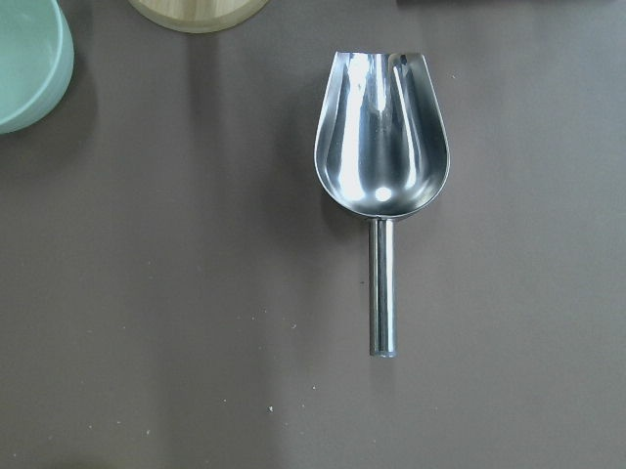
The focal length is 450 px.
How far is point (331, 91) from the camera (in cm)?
34.3
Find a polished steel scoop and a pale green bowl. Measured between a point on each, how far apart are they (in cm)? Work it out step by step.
Polished steel scoop: at (383, 176), depth ≈ 34.1 cm
Pale green bowl: at (39, 68), depth ≈ 36.7 cm
Difference in the image plane ≈ 29.1 cm
Depth difference = 36.7 - 34.1 = 2.6 cm
Distance = sqrt(difference in the image plane^2 + depth difference^2) = sqrt(29.1^2 + 2.6^2) = 29.2 cm
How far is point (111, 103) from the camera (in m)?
0.373
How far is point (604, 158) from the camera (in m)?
0.365
